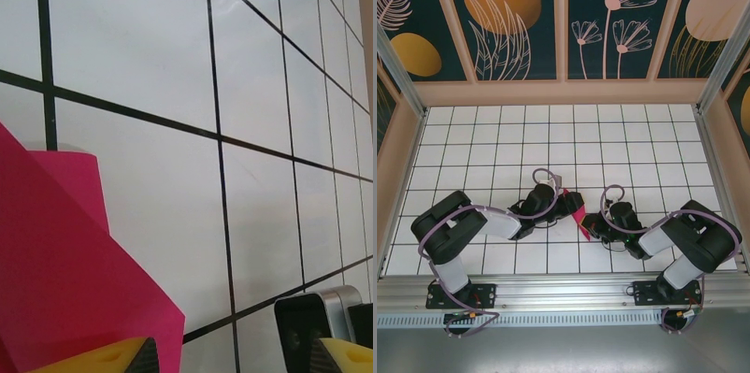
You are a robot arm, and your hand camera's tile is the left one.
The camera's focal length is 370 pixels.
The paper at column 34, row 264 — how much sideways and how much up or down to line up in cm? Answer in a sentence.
The gripper is lined up with the paper at column 34, row 264 once it moves 5.8 centimeters to the left and 1.3 centimeters up.
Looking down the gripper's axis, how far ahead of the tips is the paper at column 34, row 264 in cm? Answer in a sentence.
The paper at column 34, row 264 lies ahead of the gripper tips, along the gripper axis, by 2.1 centimeters.
